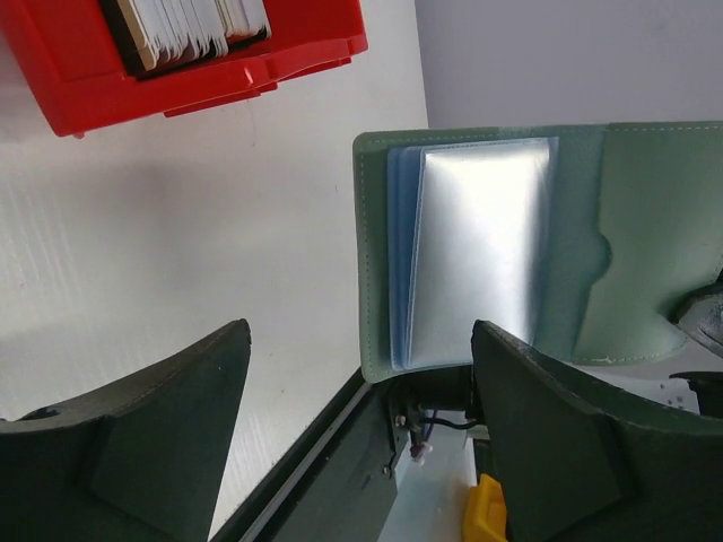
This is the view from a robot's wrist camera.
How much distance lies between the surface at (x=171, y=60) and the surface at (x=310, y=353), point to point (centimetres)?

I'd say 22.9 centimetres.

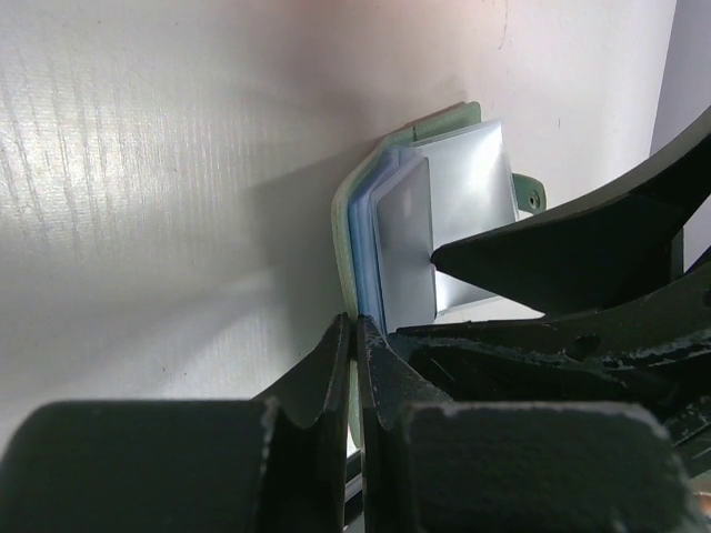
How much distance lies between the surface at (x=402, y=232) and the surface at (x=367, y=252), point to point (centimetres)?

I'd say 3.2 centimetres.

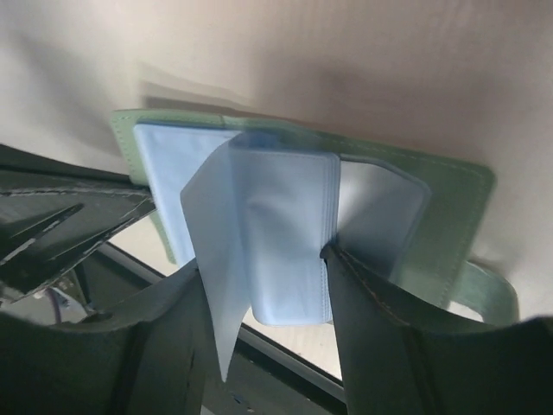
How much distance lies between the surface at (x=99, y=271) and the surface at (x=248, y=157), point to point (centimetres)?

I'd say 24.3 centimetres.

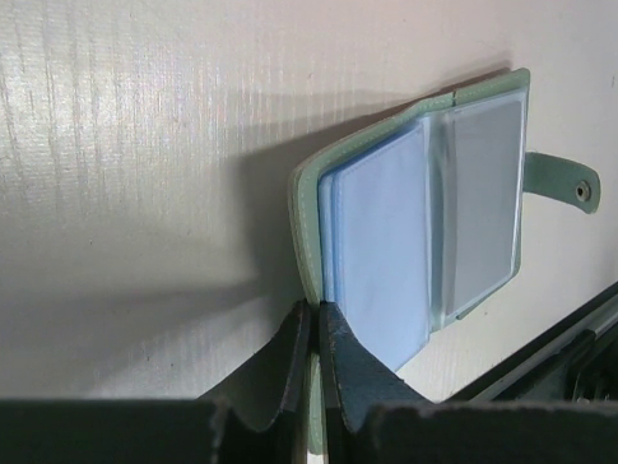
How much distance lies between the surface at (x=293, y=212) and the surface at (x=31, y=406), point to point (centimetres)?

I'd say 10.9 centimetres.

